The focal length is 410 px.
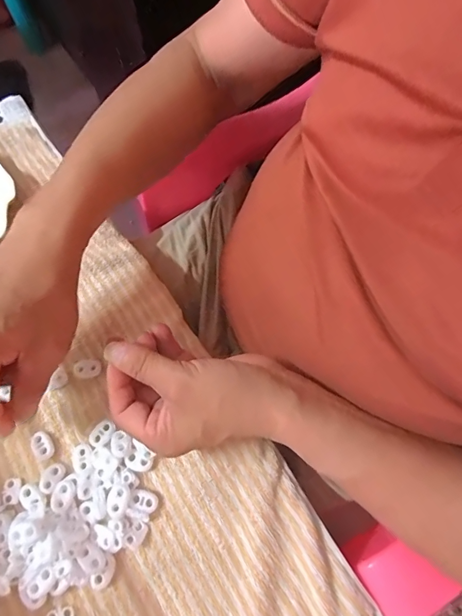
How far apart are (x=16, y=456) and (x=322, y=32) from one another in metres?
0.377

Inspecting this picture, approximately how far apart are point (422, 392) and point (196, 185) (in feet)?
1.099

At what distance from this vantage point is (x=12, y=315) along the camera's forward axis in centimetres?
24.6

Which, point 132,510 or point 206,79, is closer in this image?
point 132,510

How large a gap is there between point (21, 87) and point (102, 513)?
1.308 metres

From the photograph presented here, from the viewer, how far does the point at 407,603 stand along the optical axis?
28.5 cm

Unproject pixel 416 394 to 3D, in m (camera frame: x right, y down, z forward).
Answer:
(0.124, 0.058, 0.276)

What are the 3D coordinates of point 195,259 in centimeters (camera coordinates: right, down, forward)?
(-3.8, -5.1, 43.5)

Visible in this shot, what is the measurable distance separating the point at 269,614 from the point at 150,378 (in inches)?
7.06

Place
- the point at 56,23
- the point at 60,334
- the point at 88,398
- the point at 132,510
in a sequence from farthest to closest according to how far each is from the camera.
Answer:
1. the point at 56,23
2. the point at 88,398
3. the point at 132,510
4. the point at 60,334

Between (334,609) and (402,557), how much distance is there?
0.061 m

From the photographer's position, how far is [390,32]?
9.00 inches

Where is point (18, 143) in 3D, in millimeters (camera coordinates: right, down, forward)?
(-226, -175, 439)

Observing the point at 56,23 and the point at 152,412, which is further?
the point at 56,23

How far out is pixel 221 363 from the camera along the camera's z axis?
27.2 centimetres

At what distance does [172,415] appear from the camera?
0.898ft

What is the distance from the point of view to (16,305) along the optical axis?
0.817 feet

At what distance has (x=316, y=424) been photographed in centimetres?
26.8

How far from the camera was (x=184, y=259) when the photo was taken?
0.437 metres

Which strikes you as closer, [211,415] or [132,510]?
[211,415]

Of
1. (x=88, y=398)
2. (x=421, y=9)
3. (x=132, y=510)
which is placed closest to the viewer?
(x=421, y=9)

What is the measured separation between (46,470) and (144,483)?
0.250 feet

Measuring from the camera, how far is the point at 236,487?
0.313m
